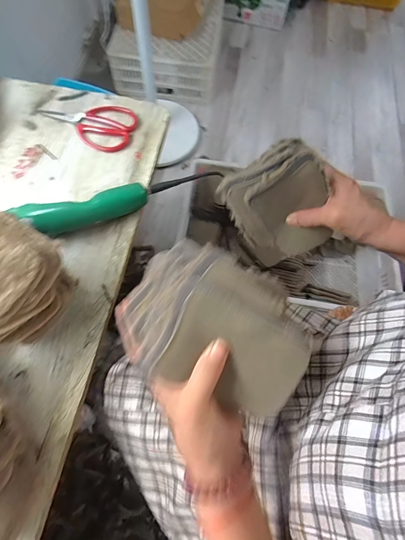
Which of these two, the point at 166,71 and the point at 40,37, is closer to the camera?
the point at 166,71

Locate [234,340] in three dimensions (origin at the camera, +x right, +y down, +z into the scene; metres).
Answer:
(0.026, 0.057, 0.251)

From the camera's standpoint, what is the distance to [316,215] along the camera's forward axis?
0.373 m

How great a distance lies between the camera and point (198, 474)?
0.257 m

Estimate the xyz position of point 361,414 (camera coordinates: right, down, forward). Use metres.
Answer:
(0.110, 0.099, 0.218)

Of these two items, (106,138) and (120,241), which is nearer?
(120,241)

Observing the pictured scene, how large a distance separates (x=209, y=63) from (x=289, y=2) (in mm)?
600

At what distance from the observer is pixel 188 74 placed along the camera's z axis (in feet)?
3.754

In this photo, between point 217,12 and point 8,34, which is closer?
point 217,12

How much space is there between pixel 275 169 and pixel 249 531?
0.337m

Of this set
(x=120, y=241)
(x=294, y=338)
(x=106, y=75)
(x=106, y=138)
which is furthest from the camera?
(x=106, y=75)

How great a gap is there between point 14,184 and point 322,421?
20.78 inches

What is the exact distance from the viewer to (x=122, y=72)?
1178 mm

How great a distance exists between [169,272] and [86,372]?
0.205 m

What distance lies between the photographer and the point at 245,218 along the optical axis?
0.394m

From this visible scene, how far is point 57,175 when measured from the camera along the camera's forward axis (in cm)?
48.4

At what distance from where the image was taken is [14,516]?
0.308 metres

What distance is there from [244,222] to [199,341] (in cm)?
19.9

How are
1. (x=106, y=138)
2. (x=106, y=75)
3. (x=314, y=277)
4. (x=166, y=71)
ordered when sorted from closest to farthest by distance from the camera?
(x=106, y=138) → (x=314, y=277) → (x=166, y=71) → (x=106, y=75)

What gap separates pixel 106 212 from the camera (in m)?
0.433

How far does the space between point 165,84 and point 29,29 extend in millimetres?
832

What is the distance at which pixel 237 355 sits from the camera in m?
0.254

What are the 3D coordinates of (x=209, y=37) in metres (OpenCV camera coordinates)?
(0.027, -0.925, 1.127)
